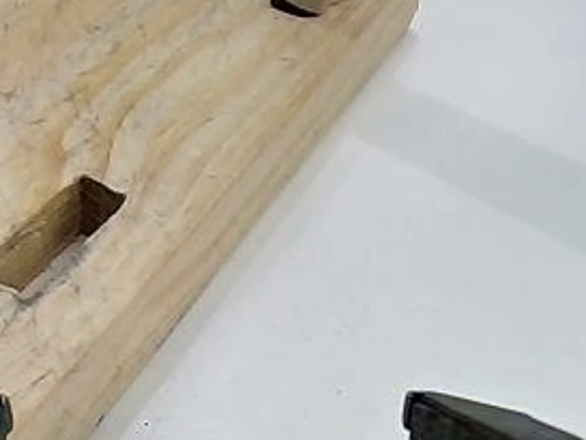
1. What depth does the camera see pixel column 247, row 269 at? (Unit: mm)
180 millimeters
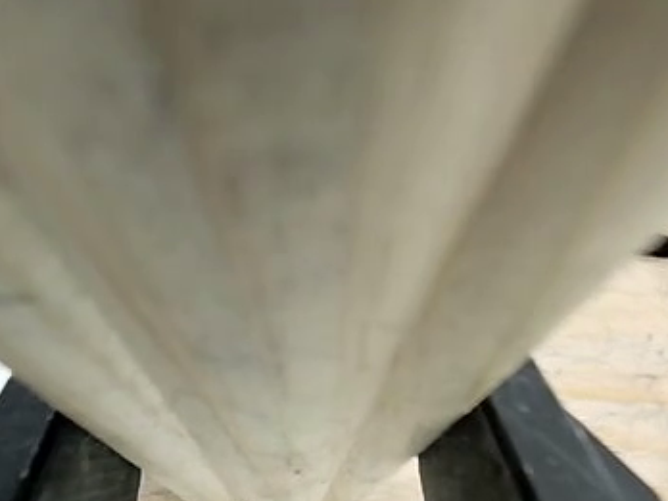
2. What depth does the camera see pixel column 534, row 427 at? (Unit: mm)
65 millimeters
